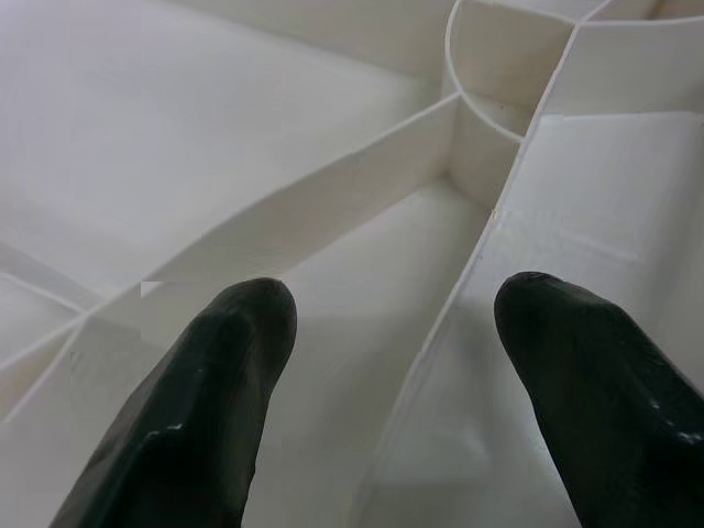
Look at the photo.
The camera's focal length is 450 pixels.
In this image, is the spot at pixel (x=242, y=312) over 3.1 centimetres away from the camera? Yes
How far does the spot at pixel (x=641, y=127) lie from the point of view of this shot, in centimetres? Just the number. 13.3
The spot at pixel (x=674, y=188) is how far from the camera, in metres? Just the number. 0.124
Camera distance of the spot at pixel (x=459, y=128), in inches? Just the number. 4.9
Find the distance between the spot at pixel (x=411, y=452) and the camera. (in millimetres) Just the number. 94
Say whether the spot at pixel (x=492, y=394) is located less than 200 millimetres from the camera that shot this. Yes
